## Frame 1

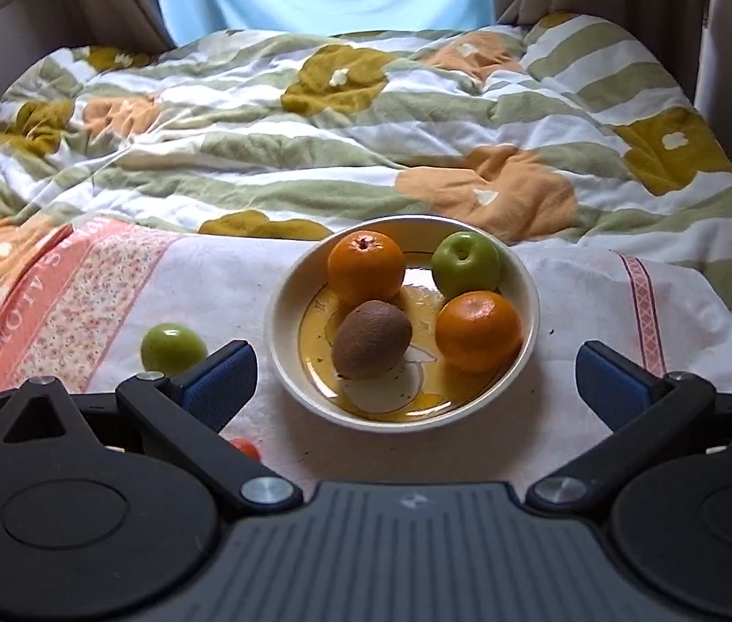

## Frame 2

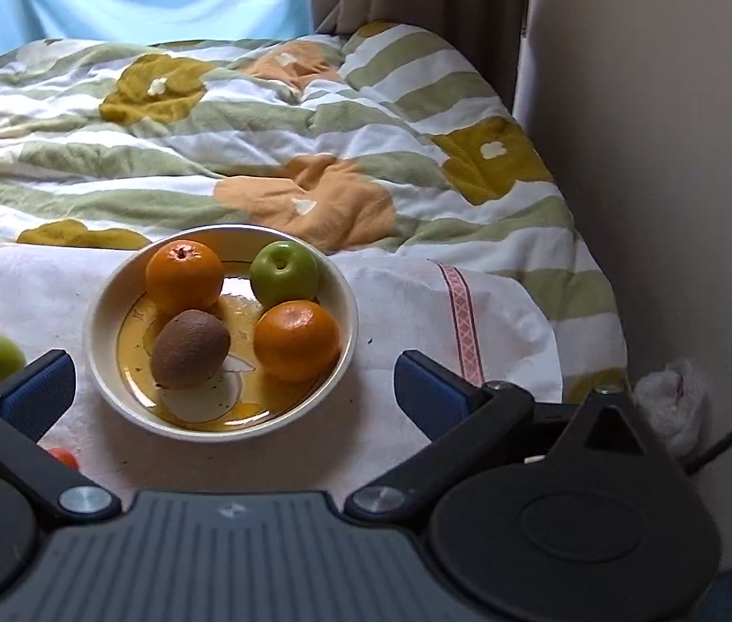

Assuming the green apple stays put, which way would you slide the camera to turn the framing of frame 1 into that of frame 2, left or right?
right

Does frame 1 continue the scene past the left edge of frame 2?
yes

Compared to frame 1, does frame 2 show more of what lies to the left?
no

